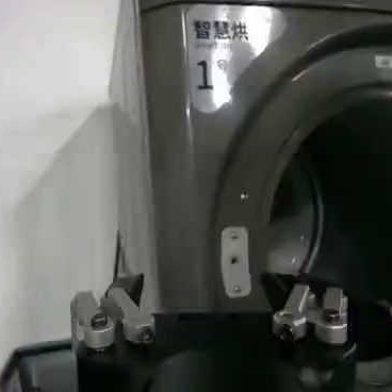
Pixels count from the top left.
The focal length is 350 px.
### How far off is the spot at (45, 118) from whoever took this picture? In cm, please. Digits only.
111.6

### Which one's further back, the spot at (300, 110) or the spot at (36, 361)?
spot at (36, 361)

### Find the distance between the spot at (51, 64) and the camera. In cm, please. Digits only.
112.9

### Guess how far the spot at (214, 301) is from the lens. In cm, please. Digits only.
40.7

